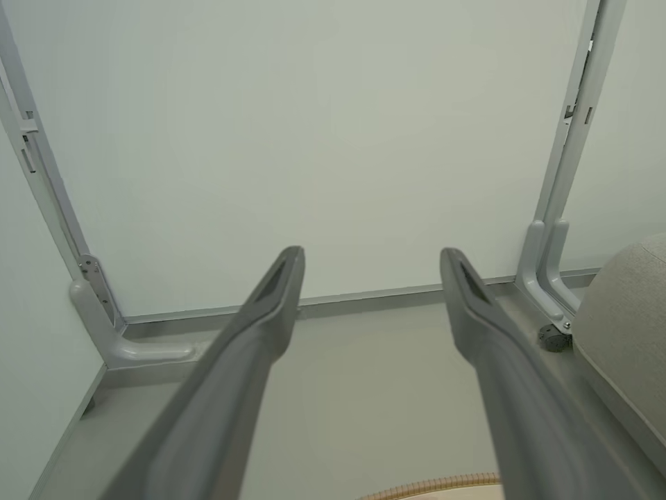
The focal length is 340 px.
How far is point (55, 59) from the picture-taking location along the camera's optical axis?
0.497 m

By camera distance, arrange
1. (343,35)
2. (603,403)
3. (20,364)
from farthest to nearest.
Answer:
(603,403) → (343,35) → (20,364)

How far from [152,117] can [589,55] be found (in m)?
0.788

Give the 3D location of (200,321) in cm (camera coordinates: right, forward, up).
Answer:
(-28.9, 77.8, -15.6)

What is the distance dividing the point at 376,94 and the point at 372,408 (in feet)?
1.815

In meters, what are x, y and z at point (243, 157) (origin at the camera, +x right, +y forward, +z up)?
(-0.154, 0.603, 0.160)

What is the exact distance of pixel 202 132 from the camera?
575mm

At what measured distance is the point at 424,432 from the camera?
1.862ft

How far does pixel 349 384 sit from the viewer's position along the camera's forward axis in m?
0.661

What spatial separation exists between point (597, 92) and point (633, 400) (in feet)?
1.848

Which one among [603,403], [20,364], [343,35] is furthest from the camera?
[603,403]

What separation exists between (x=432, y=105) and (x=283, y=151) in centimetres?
27.9

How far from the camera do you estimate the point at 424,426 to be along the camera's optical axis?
0.578 meters

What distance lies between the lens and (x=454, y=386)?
64.2cm

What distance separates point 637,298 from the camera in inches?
17.87

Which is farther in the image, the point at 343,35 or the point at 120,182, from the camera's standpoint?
the point at 120,182

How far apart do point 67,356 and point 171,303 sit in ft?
0.707

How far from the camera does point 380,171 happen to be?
2.118ft

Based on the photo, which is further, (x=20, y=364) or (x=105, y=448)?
(x=105, y=448)

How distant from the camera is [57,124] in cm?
54.1

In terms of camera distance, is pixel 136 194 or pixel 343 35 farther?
pixel 136 194

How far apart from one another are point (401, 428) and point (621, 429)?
1.247 ft

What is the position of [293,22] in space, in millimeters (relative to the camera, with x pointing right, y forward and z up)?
(-59, 509, 345)
